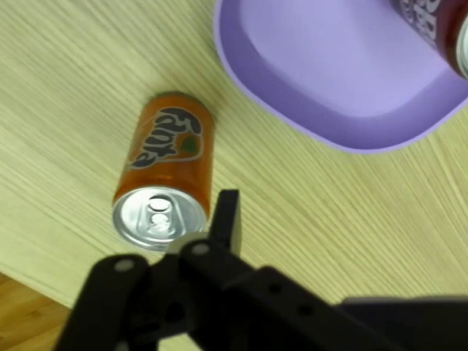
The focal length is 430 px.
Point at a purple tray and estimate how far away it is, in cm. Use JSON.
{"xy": [326, 58], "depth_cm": 30.5}
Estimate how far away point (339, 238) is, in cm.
42.5
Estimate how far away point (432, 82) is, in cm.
32.2
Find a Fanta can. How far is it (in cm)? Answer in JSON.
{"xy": [160, 202], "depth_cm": 24.2}
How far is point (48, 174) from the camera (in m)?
0.35
